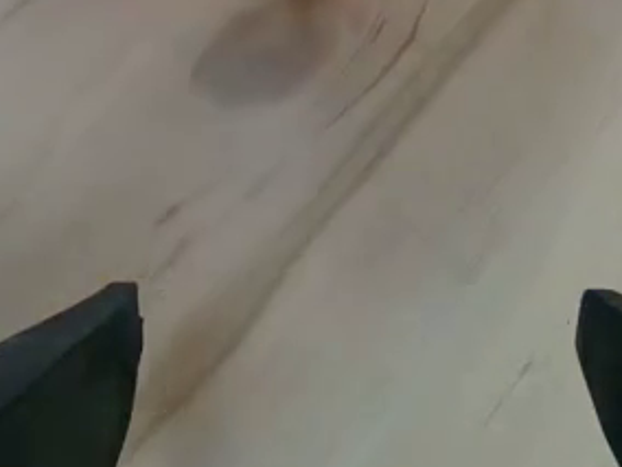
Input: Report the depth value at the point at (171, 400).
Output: Approximately 12.6 centimetres.
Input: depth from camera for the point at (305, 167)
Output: Approximately 13.5 centimetres.
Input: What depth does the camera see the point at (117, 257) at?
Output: Approximately 12.4 centimetres.
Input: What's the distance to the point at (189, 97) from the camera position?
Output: Approximately 12.9 centimetres.
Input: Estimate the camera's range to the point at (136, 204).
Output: Approximately 12.5 centimetres.
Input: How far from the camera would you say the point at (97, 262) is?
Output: Approximately 12.3 centimetres.
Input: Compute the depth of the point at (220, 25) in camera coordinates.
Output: Approximately 13.1 centimetres.
